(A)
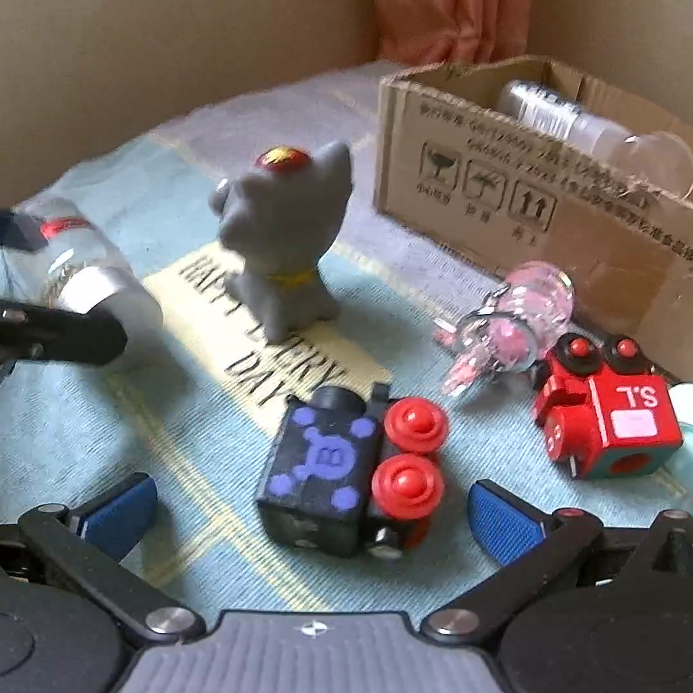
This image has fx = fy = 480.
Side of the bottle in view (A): right.
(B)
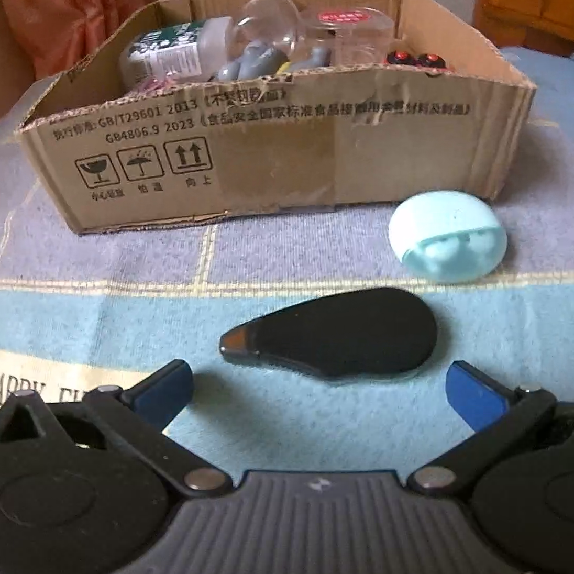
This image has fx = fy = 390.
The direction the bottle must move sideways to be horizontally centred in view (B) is right.
